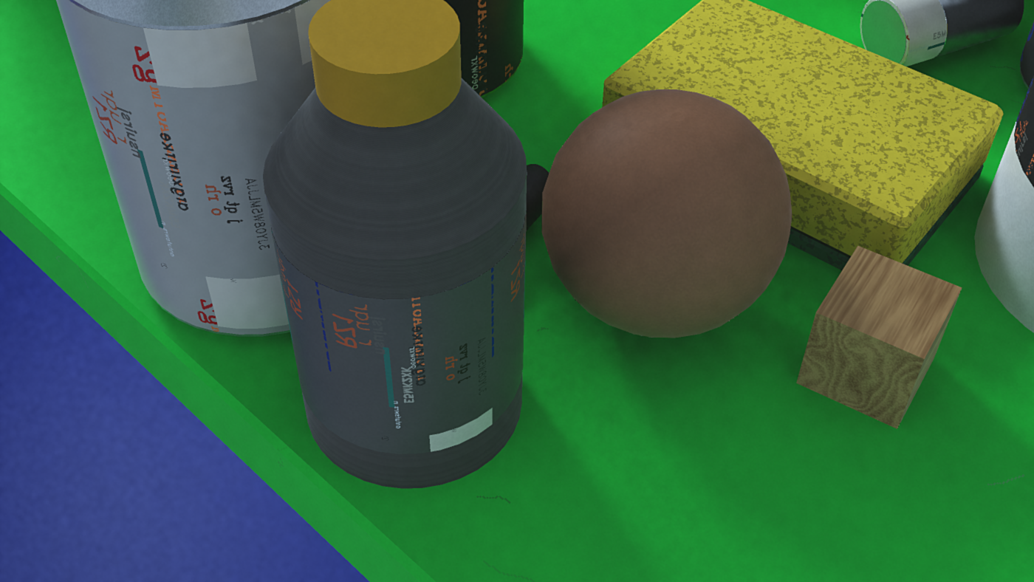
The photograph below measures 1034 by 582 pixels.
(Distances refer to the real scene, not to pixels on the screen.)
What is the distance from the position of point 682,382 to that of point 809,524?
0.053 metres

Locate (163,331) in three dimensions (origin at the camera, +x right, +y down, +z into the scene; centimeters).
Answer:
(-9.9, 1.1, 34.8)

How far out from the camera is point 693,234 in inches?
11.88

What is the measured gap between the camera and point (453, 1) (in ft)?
1.254

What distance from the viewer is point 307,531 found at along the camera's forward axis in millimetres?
1214

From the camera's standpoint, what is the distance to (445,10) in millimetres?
250

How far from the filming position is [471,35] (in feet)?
1.293

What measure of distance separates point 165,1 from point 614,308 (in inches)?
5.17

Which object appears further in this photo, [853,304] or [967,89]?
[967,89]

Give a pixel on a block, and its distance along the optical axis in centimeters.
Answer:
(877, 335), 31.2 centimeters

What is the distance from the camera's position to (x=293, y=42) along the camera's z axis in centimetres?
28.0

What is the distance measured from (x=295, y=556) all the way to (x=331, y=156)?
1000 mm

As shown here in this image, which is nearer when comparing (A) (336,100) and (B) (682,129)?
(A) (336,100)

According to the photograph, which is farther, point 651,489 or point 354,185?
point 651,489

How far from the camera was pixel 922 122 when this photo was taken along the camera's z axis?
14.60 inches

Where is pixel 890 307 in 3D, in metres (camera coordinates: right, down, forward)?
(0.096, 0.004, 0.318)

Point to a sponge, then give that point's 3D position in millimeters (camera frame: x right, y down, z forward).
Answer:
(829, 124), at (93, -50, 370)

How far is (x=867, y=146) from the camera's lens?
1.190 ft

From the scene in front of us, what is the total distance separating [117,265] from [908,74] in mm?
248
